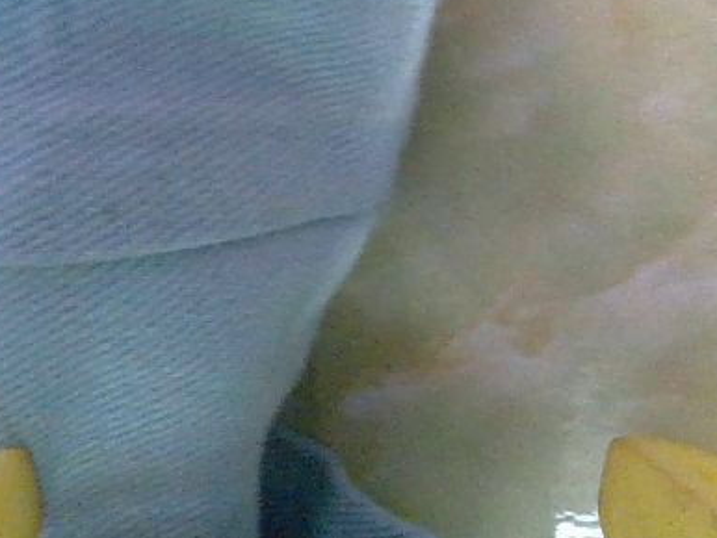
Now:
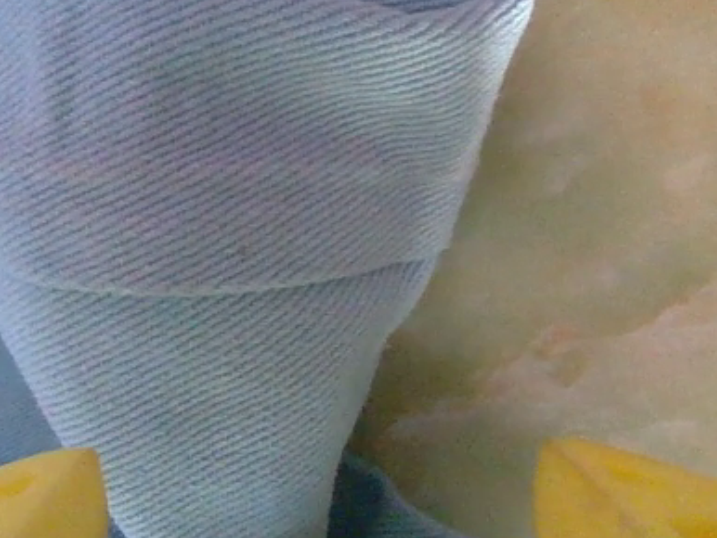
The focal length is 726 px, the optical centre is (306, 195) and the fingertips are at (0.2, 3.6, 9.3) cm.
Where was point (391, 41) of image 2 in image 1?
out of view
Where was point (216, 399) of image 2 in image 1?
[98, 380]
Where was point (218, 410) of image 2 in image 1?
[101, 392]
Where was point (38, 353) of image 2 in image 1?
out of view
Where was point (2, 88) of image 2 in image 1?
out of view
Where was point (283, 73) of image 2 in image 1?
out of view
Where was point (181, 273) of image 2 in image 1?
[36, 238]
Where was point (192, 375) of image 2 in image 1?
[67, 354]
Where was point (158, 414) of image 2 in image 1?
[33, 399]
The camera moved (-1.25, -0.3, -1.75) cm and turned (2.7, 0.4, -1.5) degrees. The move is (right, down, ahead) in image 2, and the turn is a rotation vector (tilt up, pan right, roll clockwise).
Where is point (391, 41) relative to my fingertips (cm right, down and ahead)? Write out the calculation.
Same point in image 1: out of view, so can't triangulate
Depth ~ 9.6 cm
Right of the camera = (x - centre x) * depth / focal length = (391 - 306) * 9.6 / 726 = 1.1 cm
Down from the camera = (y - centre y) * depth / focal length = (41 - 195) * 9.6 / 726 = -2.0 cm
From the fingertips = (right, down, depth) - fingertips = (1.1, -2.0, 9.6) - (0.2, 3.6, 9.3) = (0.9, -5.6, 0.3) cm
Between the fingers? no
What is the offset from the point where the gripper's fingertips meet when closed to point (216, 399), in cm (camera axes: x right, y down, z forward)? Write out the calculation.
Same point in image 1: (98, 380)
Lens distortion: small
With the camera's turn undone = (98, 380) rotated by (-2.7, -0.4, 1.5) degrees = (84, 412)
Disparity in x = 84 - 216 = -132 px
Pixels from centre = 84 - 306 = -222 px
Depth = (focal length * move right - pixels from centre * move ahead) / disparity = (726 * (-1.25) - (-222) * (-1.75)) / (-132) = (-907.5 - 388.5) / (-132) = -1296 / (-132) = 9.8 cm
Right of the camera = (x - centre x) * depth / focal length = (216 - 306) * 9.8 / 726 = -1.2 cm
Down from the camera = (y - centre y) * depth / focal length = (399 - 195) * 9.8 / 726 = 2.8 cm
From the fingertips = (right, down, depth) - fingertips = (-1.2, 2.8, 9.8) - (0.2, 3.6, 9.3) = (-1.4, -0.8, 0.5) cm
Between the fingers? maybe
